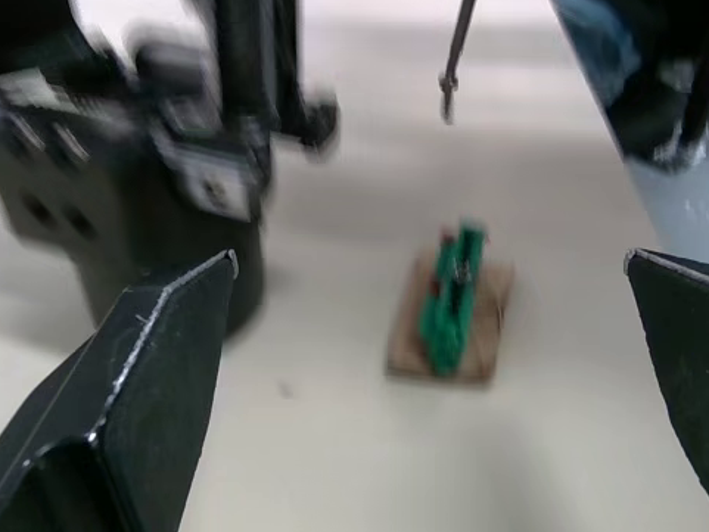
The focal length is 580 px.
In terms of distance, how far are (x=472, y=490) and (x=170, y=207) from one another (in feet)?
0.292

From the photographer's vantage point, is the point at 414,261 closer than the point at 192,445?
No

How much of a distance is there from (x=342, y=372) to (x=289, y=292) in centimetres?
3.4

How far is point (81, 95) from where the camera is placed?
137 mm

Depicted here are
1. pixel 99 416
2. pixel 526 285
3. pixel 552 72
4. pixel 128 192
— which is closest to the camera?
pixel 99 416

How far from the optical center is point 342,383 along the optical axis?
0.151 metres

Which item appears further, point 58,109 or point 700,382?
point 58,109

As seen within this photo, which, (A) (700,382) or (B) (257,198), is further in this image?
(B) (257,198)

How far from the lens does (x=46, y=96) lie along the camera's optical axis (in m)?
0.132

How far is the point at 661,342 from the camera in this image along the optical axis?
0.088 metres

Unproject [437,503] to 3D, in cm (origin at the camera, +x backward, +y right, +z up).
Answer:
(-12.6, 1.8, -5.0)

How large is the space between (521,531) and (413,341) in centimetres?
5.5

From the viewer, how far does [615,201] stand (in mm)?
216

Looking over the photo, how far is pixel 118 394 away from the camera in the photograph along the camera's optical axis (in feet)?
0.207

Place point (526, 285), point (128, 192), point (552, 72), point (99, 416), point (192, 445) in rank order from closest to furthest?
point (99, 416) → point (192, 445) → point (128, 192) → point (526, 285) → point (552, 72)

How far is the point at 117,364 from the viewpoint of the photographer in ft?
0.217

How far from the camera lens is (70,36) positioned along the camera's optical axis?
13.7cm

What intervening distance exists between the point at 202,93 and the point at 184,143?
0.028 metres

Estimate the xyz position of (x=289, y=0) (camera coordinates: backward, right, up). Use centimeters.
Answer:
(-11.6, -1.3, 5.4)

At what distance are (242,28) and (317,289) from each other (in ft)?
0.280

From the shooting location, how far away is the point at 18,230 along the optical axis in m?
0.136

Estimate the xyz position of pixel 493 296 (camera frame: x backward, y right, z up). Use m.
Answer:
(-0.171, 0.041, -0.009)
